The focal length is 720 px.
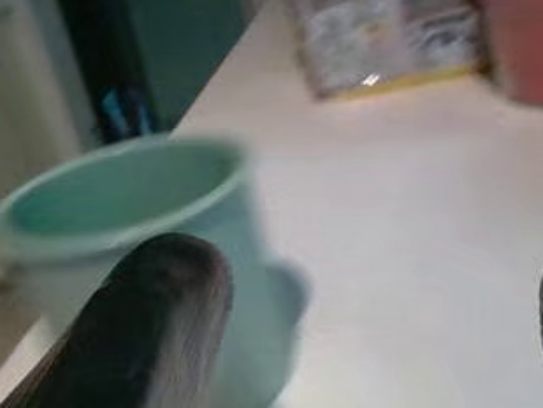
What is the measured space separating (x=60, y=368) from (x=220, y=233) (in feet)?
0.429

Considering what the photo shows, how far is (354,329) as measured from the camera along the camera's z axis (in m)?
0.260

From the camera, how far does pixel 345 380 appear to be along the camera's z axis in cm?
23.5

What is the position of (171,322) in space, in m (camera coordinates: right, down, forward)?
(-0.011, 0.013, 0.079)

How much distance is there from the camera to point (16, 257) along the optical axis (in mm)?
179

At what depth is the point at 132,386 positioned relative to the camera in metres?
0.067

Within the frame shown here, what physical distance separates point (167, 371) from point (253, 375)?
0.507ft

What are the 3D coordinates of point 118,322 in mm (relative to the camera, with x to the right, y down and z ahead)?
(-16, 13, 77)

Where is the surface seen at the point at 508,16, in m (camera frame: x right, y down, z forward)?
(0.137, -0.108, 0.402)

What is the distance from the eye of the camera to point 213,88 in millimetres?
632

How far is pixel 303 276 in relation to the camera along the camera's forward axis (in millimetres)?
303

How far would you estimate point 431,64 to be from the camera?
502 mm

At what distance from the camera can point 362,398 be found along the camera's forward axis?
0.225 m

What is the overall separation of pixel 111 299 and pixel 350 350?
0.586 feet

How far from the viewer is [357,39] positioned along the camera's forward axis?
50.0 centimetres

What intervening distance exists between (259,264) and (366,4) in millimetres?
315

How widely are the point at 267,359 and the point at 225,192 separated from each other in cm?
6.3
